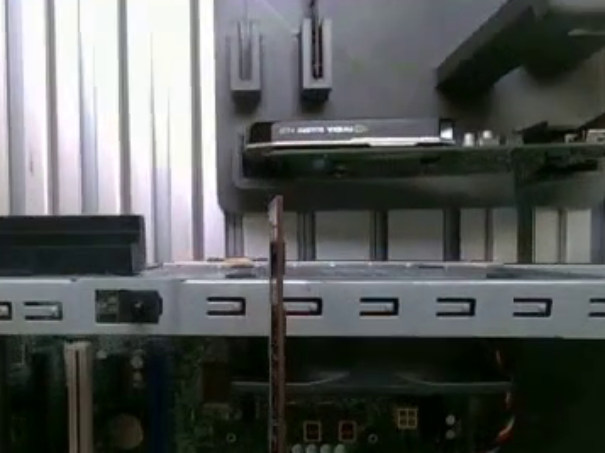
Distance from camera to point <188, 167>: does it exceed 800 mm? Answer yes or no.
no
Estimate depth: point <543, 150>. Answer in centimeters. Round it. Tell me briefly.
In camera coordinates, point <543, 150> has a depth of 30 cm.
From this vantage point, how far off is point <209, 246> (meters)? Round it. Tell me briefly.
Point <209, 246> lies at roughly 0.36 m from the camera.
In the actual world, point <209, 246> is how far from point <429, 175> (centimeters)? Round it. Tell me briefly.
Between point <209, 246> and point <429, 175>, the distance is 12 cm.
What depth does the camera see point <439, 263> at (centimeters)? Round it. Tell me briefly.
Point <439, 263> appears at a camera distance of 37 cm.
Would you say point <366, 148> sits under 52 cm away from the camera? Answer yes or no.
yes
